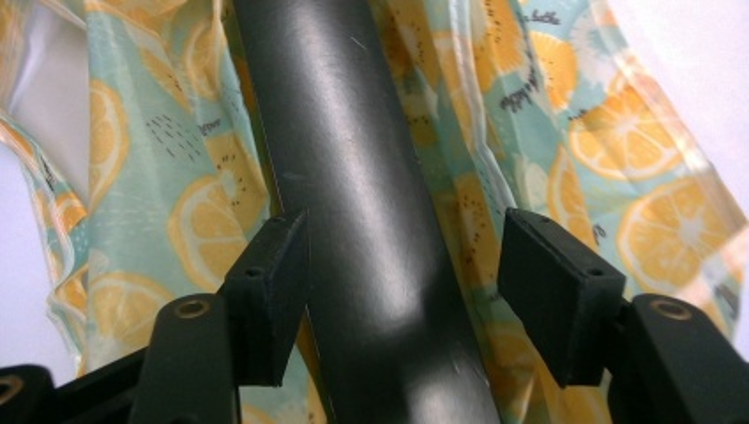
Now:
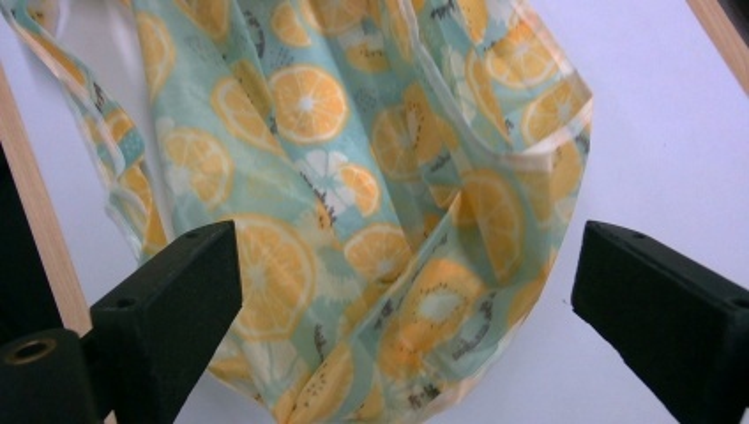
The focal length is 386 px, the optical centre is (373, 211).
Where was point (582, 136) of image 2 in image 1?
[726, 287]
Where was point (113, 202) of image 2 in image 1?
[56, 312]
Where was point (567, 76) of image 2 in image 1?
[699, 174]
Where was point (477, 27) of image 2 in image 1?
[561, 87]
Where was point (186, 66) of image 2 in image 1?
[140, 166]
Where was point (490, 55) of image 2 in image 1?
[577, 128]
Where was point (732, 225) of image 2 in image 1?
out of view
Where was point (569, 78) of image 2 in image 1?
[702, 178]
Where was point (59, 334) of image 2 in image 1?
on the gripper
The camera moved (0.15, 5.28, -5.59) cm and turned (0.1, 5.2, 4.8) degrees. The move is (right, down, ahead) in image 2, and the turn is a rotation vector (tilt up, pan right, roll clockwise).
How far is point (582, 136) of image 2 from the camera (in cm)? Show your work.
Same point in image 1: (726, 287)
Lens distortion: small
With the camera's turn undone = (726, 287) rotated by (-0.1, -5.2, -4.8) degrees = (671, 256)
Disparity in y = 256 - 136 = 120 px
Pixels from centre = 256 - 211 = 45 px
Depth = (focal length · move down - pixels from centre · move ahead) / disparity = (386 · 5.28 - 45 · (-5.59)) / 120 = (2038.08 - (-251.55)) / 120 = 2289.63 / 120 = 19.1 cm
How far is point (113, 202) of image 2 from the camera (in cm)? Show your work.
Same point in image 1: (56, 312)
Lens distortion: small
With the camera's turn undone = (56, 312) rotated by (-0.1, -5.2, -4.8) degrees = (3, 351)
Disparity in y = 351 - 202 = 149 px
Pixels from centre = 351 - 211 = 140 px
Depth = (focal length · move down - pixels from centre · move ahead) / disparity = (386 · 5.28 - 140 · (-5.59)) / 149 = (2038.08 - (-782.6)) / 149 = 2820.68 / 149 = 18.9 cm
